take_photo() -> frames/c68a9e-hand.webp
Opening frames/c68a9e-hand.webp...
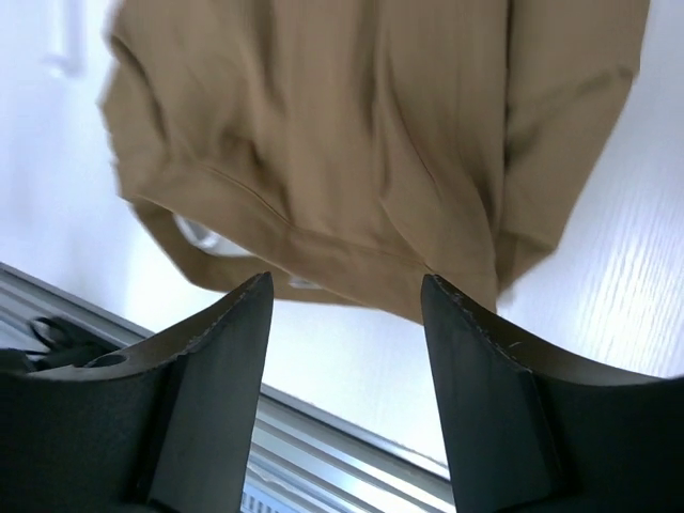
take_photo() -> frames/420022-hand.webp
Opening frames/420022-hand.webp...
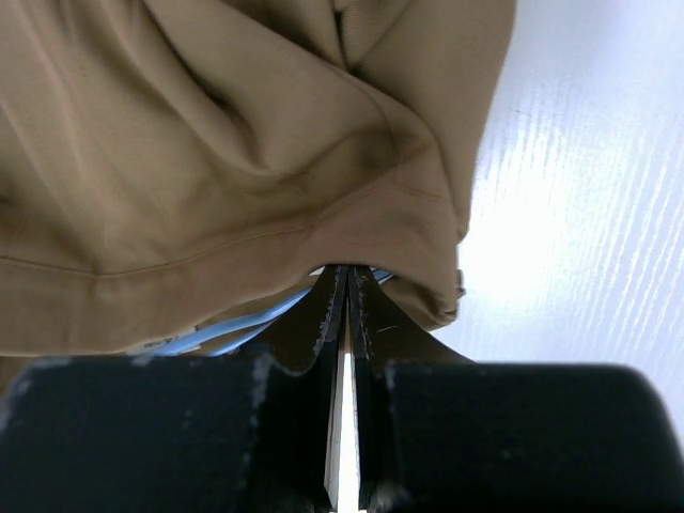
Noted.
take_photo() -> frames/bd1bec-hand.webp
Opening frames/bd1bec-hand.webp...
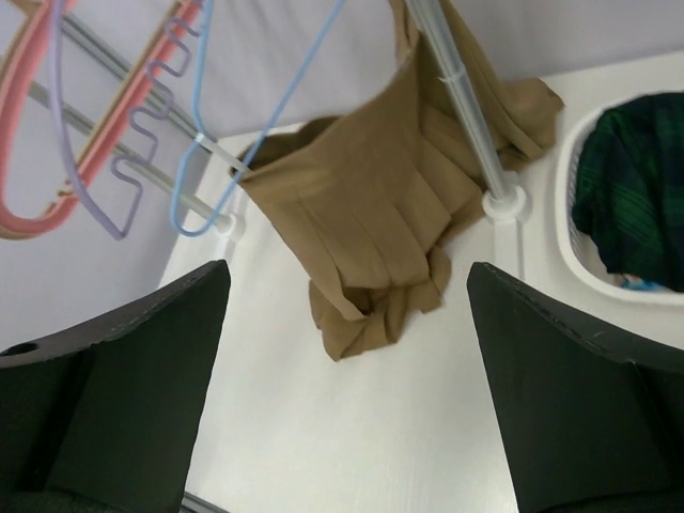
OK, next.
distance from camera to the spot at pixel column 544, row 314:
0.09 m
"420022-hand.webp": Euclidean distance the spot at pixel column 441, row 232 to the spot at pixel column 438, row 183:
0.02 m
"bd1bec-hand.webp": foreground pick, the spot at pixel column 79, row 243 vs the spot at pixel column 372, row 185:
the spot at pixel column 372, row 185
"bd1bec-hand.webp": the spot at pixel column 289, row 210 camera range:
0.42 m
